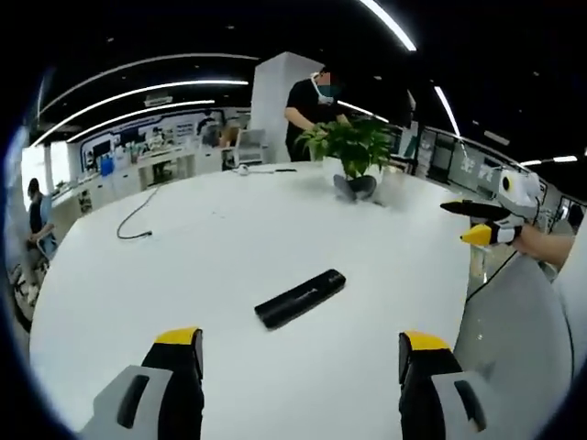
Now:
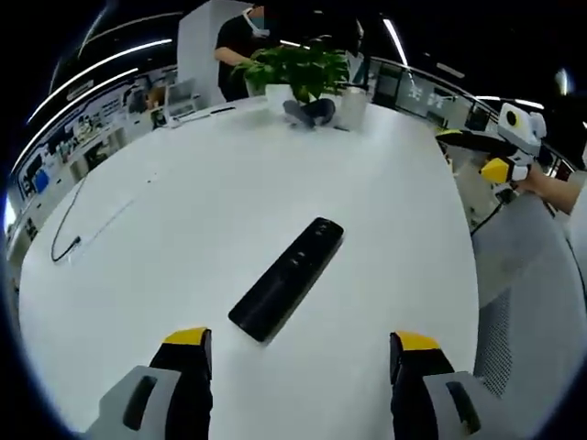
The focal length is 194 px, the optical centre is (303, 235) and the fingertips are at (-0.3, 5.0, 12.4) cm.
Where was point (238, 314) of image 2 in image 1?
[261, 309]
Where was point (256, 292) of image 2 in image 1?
[275, 301]
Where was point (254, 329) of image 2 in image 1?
[267, 319]
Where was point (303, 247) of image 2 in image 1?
[316, 285]
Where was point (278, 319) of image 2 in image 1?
[284, 318]
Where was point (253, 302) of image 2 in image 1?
[272, 305]
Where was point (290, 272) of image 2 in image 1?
[301, 296]
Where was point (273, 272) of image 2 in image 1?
[291, 293]
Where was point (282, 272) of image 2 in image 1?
[296, 294]
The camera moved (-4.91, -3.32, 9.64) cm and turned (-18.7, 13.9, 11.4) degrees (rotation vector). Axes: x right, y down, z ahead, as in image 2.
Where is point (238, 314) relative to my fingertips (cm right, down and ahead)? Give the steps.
In image 1: (261, 309)
Lens distortion: small
Corrected for the turn = (261, 309) rotated by (18.7, -13.9, -11.4) degrees = (223, 257)
Parallax in y = 257 − 314 = -57 px
Pixels from centre = 257 − 235 = 22 px
Depth = (focal length × move down − pixels from centre × move ahead) ÷ parallax = (194 × (-3.32) − 22 × 9.64) ÷ (-57) = (-644.08 − 212.08) ÷ (-57) = -856.16 ÷ (-57) = 15.0 cm
Right of the camera ≈ -5.5 cm
Down from the camera ≈ 6.8 cm
From the fingertips = (right, down, depth) − fingertips = (-5.5, 6.8, 15.0) − (-0.3, 5.0, 12.4) = (-5.2, 1.8, 2.6) cm
Between the fingers? no
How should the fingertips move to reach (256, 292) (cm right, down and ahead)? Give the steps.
In image 1: (275, 301)
Lens distortion: small
Corrected for the turn = (275, 301) rotated by (18.7, -13.9, -11.4) degrees = (235, 246)
Parallax in y = 246 − 292 = -46 px
Pixels from centre = 246 − 235 = 11 px
Depth = (focal length × move down − pixels from centre × move ahead) ÷ parallax = (194 × (-3.32) − 11 × 9.64) ÷ (-46) = (-644.08 − 106.04) ÷ (-46) = -750.12 ÷ (-46) = 16.3 cm
Right of the camera ≈ -4.2 cm
Down from the camera ≈ 5.0 cm
From the fingertips = (right, down, depth) − fingertips = (-4.2, 5.0, 16.3) − (-0.3, 5.0, 12.4) = (-3.9, 0.0, 3.9) cm
Between the fingers? no
